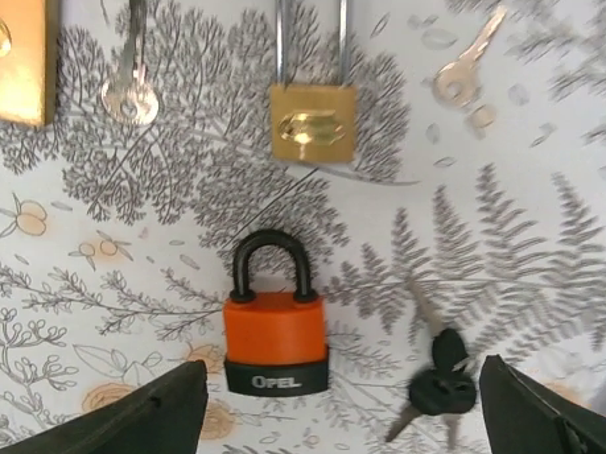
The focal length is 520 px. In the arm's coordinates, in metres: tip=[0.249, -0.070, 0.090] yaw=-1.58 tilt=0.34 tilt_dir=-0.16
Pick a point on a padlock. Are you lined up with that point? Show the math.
Padlock: at (276, 334)
Where the gripper would land: (336, 252)
Error right in the picture ≈ -0.026 m
Error up in the picture ≈ -0.026 m
Picture right, in the arm's axes = (cos(yaw), sin(yaw)) = (cos(-1.58), sin(-1.58)) = (-0.009, -1.000)
Picture up, in the arm's axes = (-sin(yaw), cos(yaw)) = (1.000, -0.009)
Move = error right * picture right + error up * picture up = -0.026 * (-0.009, -1.000) + (-0.026) * (1.000, -0.009) = (-0.026, 0.026) m
New position = tip + move = (0.249, -0.070) + (-0.026, 0.026) = (0.223, -0.044) m
Length of the move = sqrt((-0.026)^2 + 0.026^2) = 0.037 m
Lined up (within 0.02 m)? 0.037 >= 0.02, so no
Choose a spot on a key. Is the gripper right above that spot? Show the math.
Key: at (130, 99)
Where the gripper would land: (336, 252)
Error right in the picture ≈ -0.073 m
Error up in the picture ≈ 0.062 m
Picture right, in the arm's axes = (cos(yaw), sin(yaw)) = (cos(-1.58), sin(-1.58)) = (-0.009, -1.000)
Picture up, in the arm's axes = (-sin(yaw), cos(yaw)) = (1.000, -0.009)
Move = error right * picture right + error up * picture up = -0.073 * (-0.009, -1.000) + 0.062 * (1.000, -0.009) = (0.063, 0.072) m
New position = tip + move = (0.249, -0.070) + (0.063, 0.072) = (0.312, 0.002) m
Length of the move = sqrt(0.063^2 + 0.072^2) = 0.096 m
Lined up (within 0.02 m)? 0.096 >= 0.02, so no
